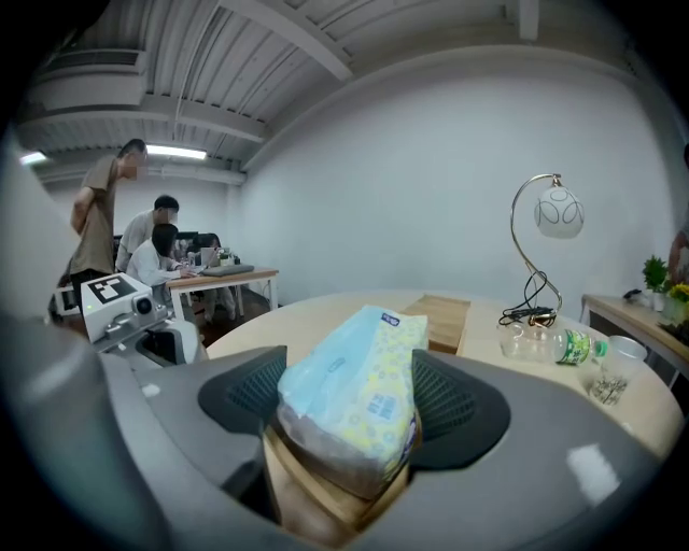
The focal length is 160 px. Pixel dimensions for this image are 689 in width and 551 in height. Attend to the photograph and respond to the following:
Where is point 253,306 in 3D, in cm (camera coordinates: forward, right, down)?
(252.2, -159.6, 58.7)

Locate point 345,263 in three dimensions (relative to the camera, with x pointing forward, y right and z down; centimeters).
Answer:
(151.5, -1.7, -8.3)

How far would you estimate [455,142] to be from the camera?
2.715ft

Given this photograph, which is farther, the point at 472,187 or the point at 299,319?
the point at 472,187

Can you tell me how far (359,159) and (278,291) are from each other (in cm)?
201.1

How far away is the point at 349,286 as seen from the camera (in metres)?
1.513

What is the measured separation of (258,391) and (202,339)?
2.157m

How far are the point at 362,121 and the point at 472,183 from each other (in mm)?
1158

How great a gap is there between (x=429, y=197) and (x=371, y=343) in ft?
3.989

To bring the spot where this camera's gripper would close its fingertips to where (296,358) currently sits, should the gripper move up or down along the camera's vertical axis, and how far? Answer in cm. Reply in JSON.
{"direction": "down", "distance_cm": 10.0}

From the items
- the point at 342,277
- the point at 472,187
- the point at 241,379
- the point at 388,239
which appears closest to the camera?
the point at 241,379

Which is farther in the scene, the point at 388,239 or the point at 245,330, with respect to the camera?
the point at 388,239

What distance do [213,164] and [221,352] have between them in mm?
4370

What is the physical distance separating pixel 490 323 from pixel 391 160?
129.4cm

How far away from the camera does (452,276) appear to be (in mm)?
987

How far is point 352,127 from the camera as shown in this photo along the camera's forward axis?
1.281 meters

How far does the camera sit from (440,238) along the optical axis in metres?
1.007

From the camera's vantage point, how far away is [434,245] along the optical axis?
103.8 cm

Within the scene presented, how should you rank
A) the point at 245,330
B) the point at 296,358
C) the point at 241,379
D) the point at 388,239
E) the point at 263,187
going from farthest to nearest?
the point at 263,187
the point at 388,239
the point at 245,330
the point at 296,358
the point at 241,379

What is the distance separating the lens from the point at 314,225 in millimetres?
1701

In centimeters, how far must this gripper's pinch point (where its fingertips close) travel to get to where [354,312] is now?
37.3

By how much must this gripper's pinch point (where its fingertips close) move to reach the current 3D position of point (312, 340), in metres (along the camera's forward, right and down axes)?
(0.214, -0.064, 0.091)

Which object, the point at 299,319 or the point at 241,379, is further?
the point at 299,319

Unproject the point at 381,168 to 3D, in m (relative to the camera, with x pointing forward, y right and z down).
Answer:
(1.188, 0.286, -0.853)

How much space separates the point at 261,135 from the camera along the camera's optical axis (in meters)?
2.043

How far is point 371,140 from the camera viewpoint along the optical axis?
1.194m

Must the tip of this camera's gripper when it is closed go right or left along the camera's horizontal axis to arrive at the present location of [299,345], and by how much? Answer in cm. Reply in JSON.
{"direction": "left", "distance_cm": 8.6}
